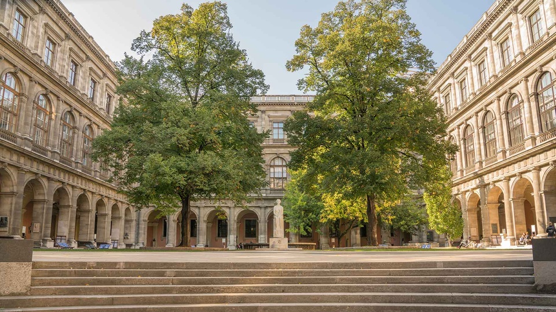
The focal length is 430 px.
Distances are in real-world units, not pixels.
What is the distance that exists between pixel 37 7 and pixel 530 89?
3198 centimetres

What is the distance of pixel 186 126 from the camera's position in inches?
837

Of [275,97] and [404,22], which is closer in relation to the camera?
[404,22]

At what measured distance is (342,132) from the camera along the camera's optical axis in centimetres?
2205

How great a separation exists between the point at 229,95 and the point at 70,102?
16933 millimetres

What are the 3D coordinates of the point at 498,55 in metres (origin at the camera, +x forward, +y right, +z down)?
(31.45, 16.12, -7.33)

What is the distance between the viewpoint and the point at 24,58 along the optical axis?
85.7ft

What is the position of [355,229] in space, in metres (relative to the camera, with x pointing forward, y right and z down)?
(43.34, 7.83, 7.37)

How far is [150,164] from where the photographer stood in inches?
788

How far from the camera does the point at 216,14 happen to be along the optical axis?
80.7 feet

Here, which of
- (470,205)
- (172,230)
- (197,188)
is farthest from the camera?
(172,230)

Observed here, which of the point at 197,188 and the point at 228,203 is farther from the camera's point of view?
the point at 228,203

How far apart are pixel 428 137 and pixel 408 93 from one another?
2.87 metres

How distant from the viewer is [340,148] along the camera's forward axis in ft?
73.0

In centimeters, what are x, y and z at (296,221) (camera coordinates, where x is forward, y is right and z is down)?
(3925, 166, 593)

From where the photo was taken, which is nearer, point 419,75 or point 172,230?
point 419,75

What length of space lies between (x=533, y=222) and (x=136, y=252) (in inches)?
1277

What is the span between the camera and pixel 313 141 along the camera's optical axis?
23375mm

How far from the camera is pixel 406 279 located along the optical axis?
8523 mm

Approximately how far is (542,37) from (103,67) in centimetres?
3428

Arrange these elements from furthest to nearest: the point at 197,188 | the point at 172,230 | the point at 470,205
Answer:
the point at 172,230 → the point at 470,205 → the point at 197,188

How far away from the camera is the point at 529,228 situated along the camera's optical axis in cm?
3481

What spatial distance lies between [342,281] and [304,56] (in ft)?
56.8
